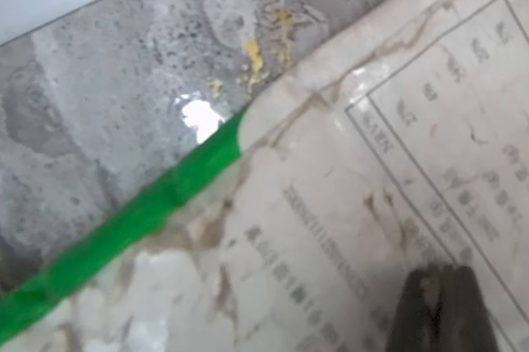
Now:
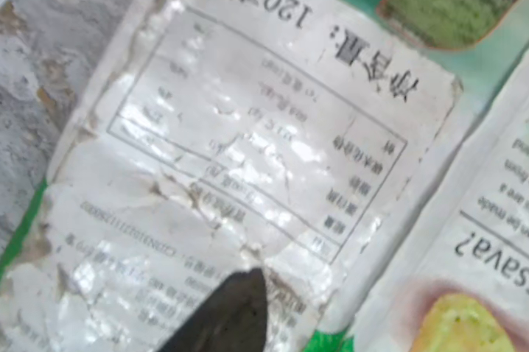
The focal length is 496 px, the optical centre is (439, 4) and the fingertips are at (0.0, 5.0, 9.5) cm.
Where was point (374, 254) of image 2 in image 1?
out of view
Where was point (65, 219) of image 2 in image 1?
[256, 203]
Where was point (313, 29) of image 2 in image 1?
out of view
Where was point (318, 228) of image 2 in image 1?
out of view
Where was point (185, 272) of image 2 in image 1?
[367, 327]
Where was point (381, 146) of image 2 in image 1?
out of view
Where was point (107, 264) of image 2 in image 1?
[284, 285]
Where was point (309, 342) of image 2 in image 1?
out of view
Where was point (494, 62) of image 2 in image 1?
out of view
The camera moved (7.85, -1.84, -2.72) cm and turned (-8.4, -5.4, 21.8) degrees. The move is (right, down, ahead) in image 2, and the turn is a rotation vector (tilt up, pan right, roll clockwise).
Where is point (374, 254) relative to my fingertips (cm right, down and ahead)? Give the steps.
In image 1: out of view, so can't triangulate
Estimated depth ≈ 12.9 cm
Right of the camera ≈ -1.7 cm
Down from the camera ≈ 6.1 cm
From the fingertips = (right, down, depth) − fingertips = (-1.7, 6.1, 12.9) − (0.0, 5.0, 9.5) = (-1.7, 1.1, 3.4) cm
Would closing now pinch that exact spot? no
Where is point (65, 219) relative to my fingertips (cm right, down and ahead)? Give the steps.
In image 1: (256, 203)
Lens distortion: small
With the camera's turn undone = (256, 203) rotated by (8.4, 5.4, -21.8) degrees = (381, 161)
Parallax in x = 381 − 65 = 316 px
Pixels from centre = 381 − 439 = -58 px
Depth = (focal length × move right − pixels from centre × move ahead) / parallax = (496 × 7.85 − (-58) × (-2.72)) / 316 = (3893.6 − 157.76) / 316 = 3735.84 / 316 = 11.8 cm
Right of the camera ≈ -8.9 cm
Down from the camera ≈ 4.8 cm
From the fingertips = (right, down, depth) − fingertips = (-8.9, 4.8, 11.8) − (0.0, 5.0, 9.5) = (-8.9, -0.2, 2.3) cm
Would closing now pinch that exact spot? no
